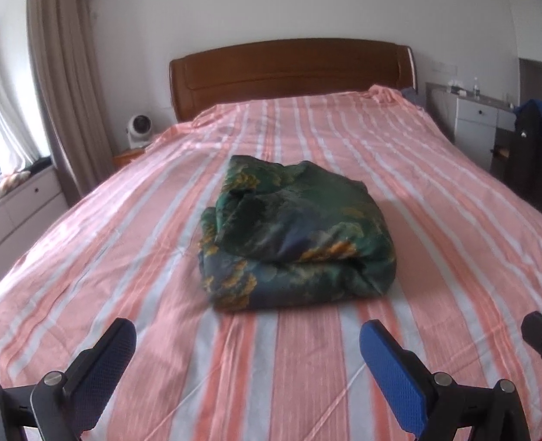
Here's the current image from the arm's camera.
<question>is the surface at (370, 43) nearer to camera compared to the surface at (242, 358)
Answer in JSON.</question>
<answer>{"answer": false}</answer>
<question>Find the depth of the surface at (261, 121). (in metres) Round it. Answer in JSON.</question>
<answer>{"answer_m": 1.5}</answer>
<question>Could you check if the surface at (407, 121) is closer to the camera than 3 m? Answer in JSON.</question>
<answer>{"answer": true}</answer>
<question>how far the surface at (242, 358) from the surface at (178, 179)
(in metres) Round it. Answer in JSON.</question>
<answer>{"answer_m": 0.8}</answer>
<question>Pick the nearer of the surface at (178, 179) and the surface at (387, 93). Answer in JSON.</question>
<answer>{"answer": "surface at (178, 179)"}</answer>
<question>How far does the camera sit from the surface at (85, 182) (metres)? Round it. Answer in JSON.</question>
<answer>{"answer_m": 1.8}</answer>
